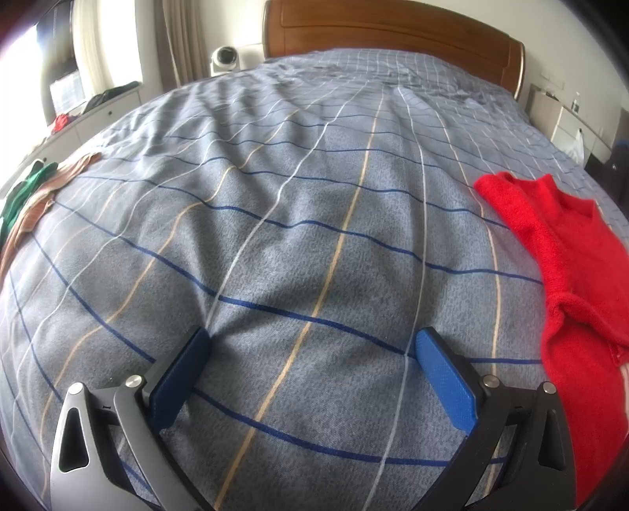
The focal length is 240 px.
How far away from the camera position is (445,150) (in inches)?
8.48

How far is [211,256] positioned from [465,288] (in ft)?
0.413

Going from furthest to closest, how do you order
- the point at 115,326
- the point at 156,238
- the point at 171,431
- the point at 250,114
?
the point at 250,114 > the point at 156,238 > the point at 115,326 > the point at 171,431

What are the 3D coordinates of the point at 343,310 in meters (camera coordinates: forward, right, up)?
(0.094, 0.013, -0.020)

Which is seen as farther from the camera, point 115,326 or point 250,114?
point 250,114

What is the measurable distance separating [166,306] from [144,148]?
9.43 inches

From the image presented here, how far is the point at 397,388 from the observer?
74 mm

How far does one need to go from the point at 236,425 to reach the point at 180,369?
0.028 m

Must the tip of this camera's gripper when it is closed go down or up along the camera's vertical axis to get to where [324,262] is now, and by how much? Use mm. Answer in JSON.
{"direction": "up", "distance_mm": 33}

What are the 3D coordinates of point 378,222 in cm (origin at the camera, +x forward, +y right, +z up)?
(13.3, 3.8, 2.1)

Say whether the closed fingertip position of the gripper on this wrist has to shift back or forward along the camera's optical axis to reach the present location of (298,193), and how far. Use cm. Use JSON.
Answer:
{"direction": "forward", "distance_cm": 2.3}

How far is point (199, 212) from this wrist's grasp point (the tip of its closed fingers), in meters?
0.094

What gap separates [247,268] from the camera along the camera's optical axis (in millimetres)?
109

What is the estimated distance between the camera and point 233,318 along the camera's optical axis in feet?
0.306

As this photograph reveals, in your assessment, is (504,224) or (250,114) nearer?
(504,224)

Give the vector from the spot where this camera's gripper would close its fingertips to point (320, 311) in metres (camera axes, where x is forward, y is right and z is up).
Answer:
(-0.036, 0.004, 0.014)

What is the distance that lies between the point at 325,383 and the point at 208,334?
0.049 meters

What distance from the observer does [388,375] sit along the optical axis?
7.7 cm

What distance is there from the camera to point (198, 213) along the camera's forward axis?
0.136 metres

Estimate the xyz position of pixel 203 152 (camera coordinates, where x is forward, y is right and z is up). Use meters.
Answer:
(0.194, -0.101, 0.099)

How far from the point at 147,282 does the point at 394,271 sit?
0.122 m

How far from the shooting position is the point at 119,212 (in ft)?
0.460

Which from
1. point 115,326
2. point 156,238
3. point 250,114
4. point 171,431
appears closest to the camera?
point 171,431

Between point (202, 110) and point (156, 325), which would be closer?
point (156, 325)

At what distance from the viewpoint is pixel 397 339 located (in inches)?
3.40

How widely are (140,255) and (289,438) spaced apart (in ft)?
0.394

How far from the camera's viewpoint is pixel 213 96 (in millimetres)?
380
